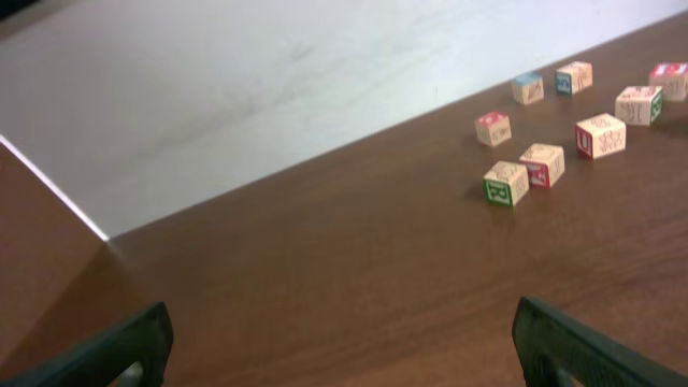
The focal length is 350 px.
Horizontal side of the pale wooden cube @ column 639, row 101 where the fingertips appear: left
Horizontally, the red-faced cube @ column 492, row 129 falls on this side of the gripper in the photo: right
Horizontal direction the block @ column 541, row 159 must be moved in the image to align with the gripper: left.
